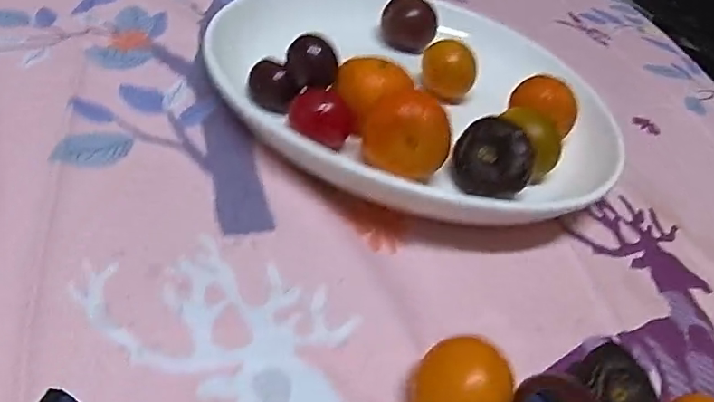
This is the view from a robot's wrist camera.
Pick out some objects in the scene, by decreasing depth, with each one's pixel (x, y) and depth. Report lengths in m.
orange fruit: [449, 71], 0.309 m
orange fruit: [548, 95], 0.285 m
orange fruit: [361, 82], 0.263 m
red fruit: [323, 117], 0.254 m
orange fruit: [406, 134], 0.240 m

